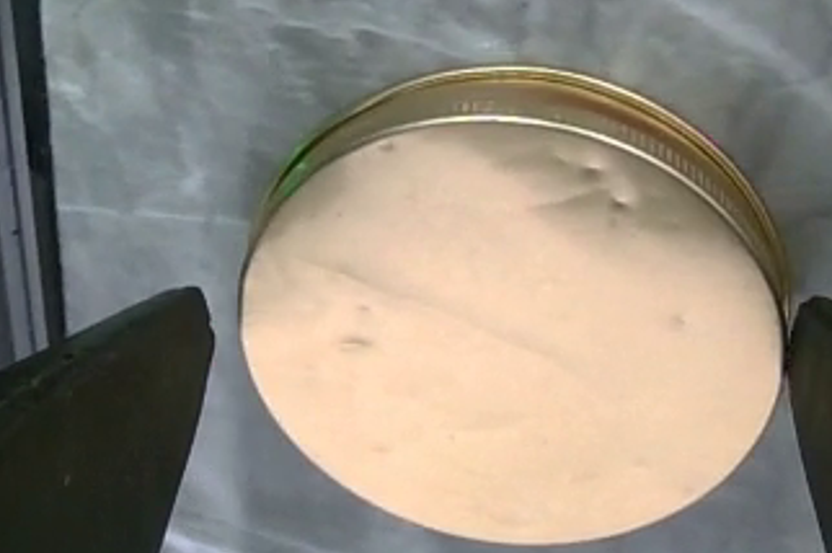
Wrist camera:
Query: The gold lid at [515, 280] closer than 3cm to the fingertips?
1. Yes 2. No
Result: 1
